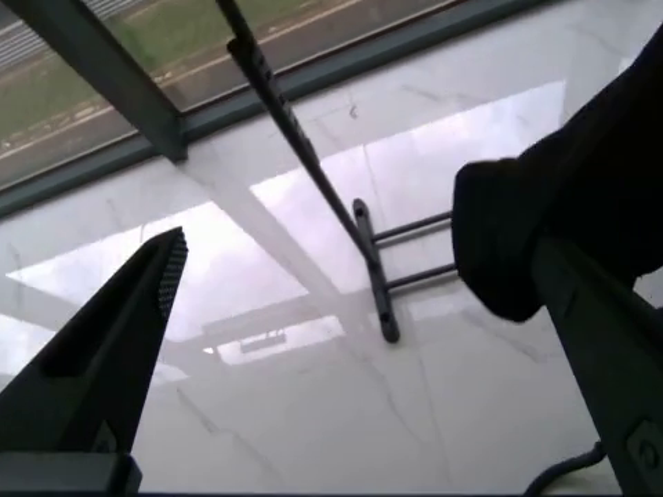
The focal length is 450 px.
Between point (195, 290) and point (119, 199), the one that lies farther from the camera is point (119, 199).
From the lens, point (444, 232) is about 44in away.
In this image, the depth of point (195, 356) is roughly 47in.
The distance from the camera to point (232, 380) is 44in.
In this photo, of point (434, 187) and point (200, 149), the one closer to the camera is point (434, 187).
